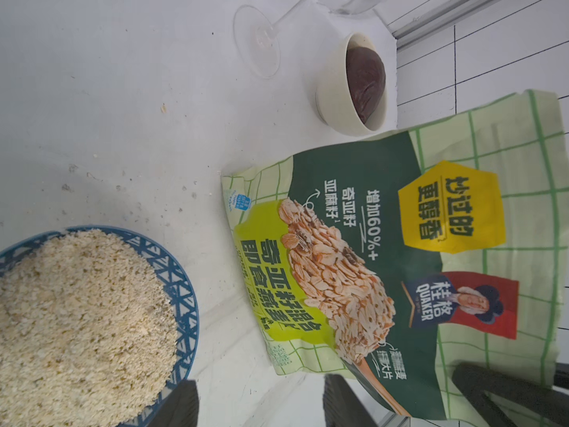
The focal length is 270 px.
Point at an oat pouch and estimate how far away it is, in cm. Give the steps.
Pixel: (401, 237)
Edges: (385, 134), (463, 419)
Size in the image = √((463 - 385)² + (419 - 134)²) = 295 px
True size ≈ 16.5 cm
Depth = focal length × true size / size in the image = 270 × 16.5 / 295 = 15.1 cm
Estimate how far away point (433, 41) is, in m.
0.54
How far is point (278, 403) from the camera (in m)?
0.31
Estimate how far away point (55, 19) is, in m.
0.17
